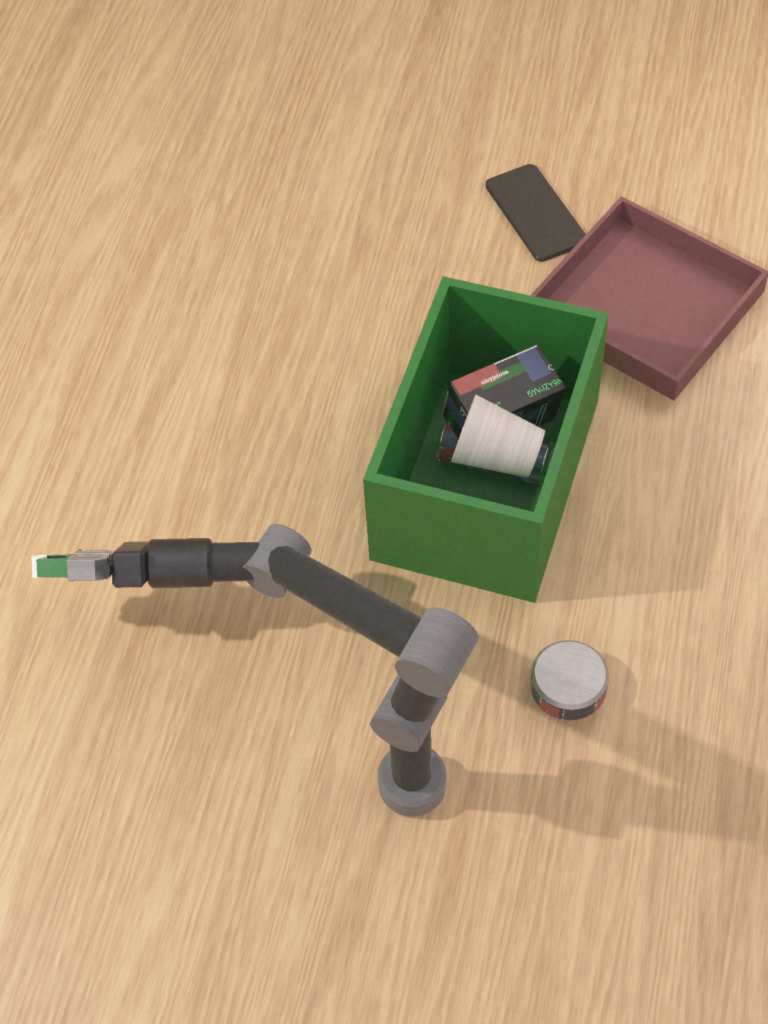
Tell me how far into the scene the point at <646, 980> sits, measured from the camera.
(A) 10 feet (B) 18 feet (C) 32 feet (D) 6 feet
D
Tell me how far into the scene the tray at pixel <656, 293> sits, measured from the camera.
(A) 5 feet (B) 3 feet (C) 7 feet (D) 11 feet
C
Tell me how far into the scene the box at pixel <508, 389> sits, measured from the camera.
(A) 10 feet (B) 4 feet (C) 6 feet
C
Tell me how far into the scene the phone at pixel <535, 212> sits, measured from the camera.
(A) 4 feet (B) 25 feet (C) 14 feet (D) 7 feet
D
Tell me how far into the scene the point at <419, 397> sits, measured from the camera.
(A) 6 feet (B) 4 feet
A
